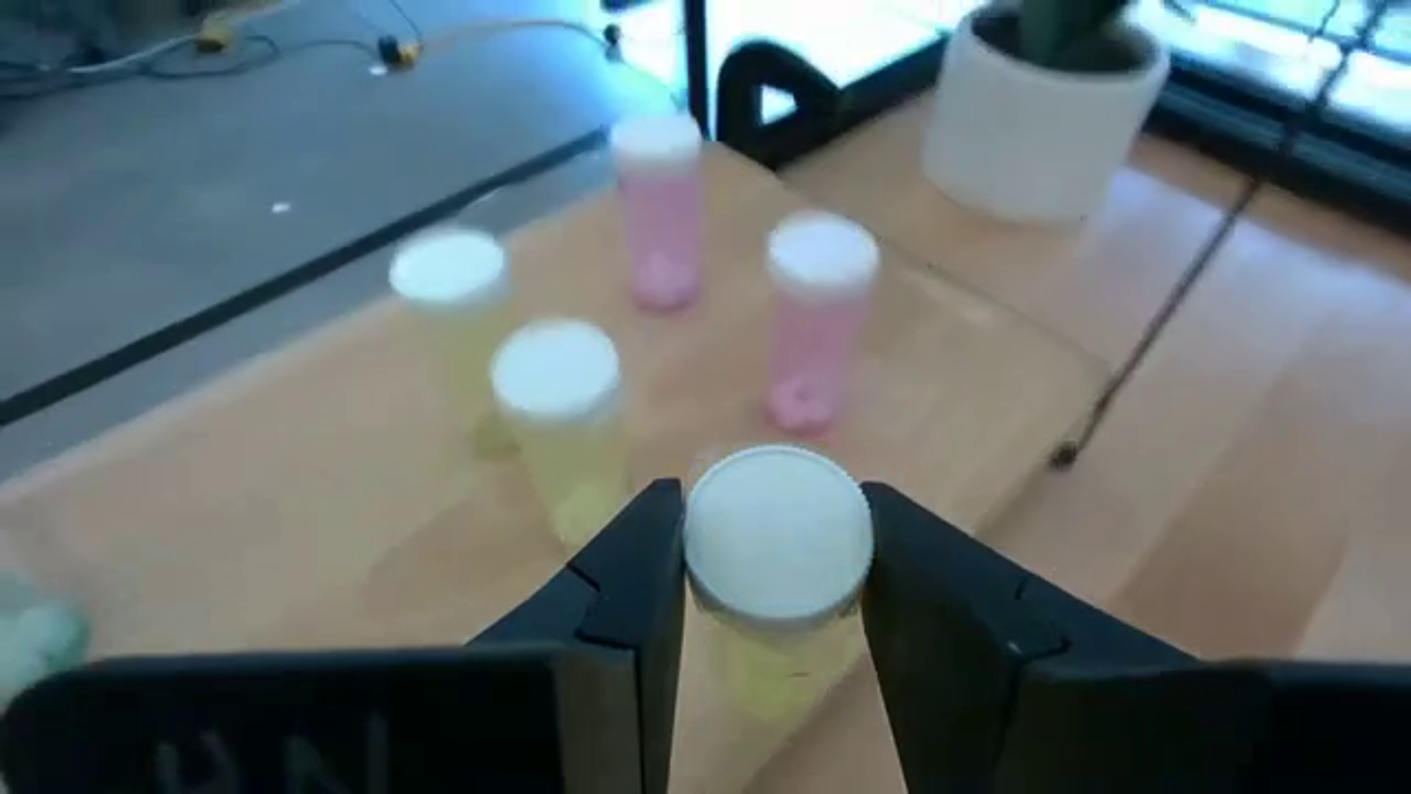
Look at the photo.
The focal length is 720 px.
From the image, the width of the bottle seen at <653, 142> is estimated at 2.3 centimetres.
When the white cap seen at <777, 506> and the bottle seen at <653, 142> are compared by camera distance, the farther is the bottle.
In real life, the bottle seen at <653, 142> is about 6.4 centimetres long.
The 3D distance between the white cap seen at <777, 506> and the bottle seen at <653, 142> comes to 14.1 centimetres.
